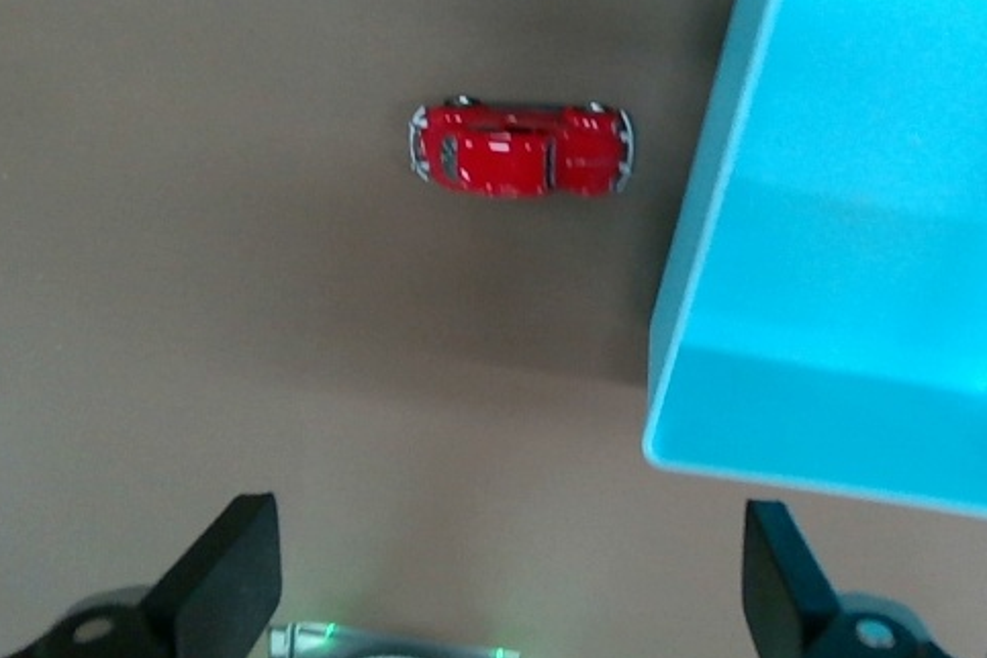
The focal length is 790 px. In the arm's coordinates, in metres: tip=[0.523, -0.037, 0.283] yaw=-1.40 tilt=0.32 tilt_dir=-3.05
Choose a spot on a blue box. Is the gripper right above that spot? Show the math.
Blue box: pixel (941, 299)
Spot straight below the gripper: (555, 138)
Offset right in the image ≈ 0.221 m
Offset up in the image ≈ -0.107 m
Image right, in the arm's axes = (cos(yaw), sin(yaw)) = (cos(-1.40), sin(-1.40)) = (0.170, -0.985)
Image up, in the arm's axes = (-sin(yaw), cos(yaw)) = (0.985, 0.170)
Move = offset right × image right + offset up × image up = 0.221 × (0.170, -0.985) + (-0.107) × (0.985, 0.170) = (-0.068, -0.236) m
Goal = tip + move = (0.523, -0.037) + (-0.068, -0.236) = (0.455, -0.273) m
Length of the move = √((-0.068)² + (-0.236)²) = 0.246 m
Lined up (within 0.02 m)? 0.246 ≥ 0.02, so no
